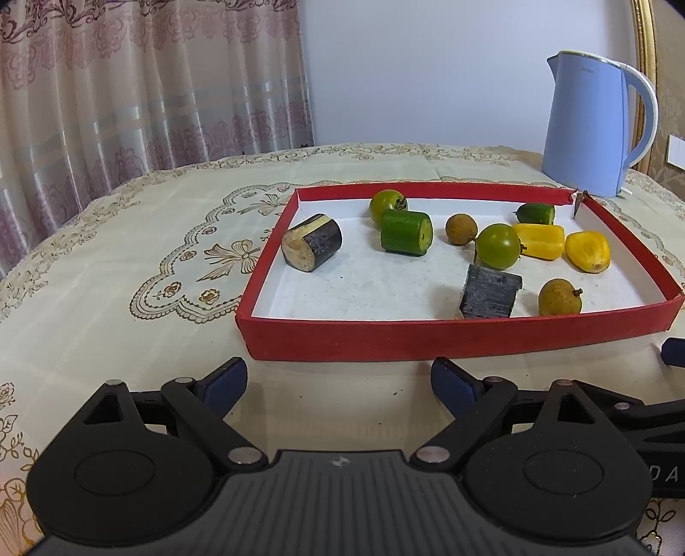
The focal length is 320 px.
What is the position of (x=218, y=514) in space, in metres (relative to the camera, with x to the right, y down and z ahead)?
(-0.020, 0.038, 0.040)

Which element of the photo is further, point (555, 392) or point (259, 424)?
point (259, 424)

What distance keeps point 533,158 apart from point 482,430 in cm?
62.9

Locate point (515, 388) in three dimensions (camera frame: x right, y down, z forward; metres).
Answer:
(0.052, 0.031, 0.082)

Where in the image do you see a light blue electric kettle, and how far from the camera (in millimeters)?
(589,124), 326 millimeters

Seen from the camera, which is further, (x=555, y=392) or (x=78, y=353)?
(x=78, y=353)

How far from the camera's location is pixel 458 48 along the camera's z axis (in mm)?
838

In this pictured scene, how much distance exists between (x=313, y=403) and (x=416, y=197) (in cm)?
22.3

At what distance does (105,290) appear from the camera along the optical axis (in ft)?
0.817

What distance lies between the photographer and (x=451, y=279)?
22.0 cm

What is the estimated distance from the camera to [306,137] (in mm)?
1283

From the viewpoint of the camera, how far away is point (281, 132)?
119.0 centimetres

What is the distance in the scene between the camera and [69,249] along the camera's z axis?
0.345 meters

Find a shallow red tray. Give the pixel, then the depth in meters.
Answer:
(450,336), 0.150 meters

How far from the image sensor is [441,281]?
218mm

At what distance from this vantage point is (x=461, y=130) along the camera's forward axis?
1.022m

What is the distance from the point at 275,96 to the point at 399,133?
0.510m

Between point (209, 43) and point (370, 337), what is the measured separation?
1.065 meters

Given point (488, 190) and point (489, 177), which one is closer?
point (488, 190)
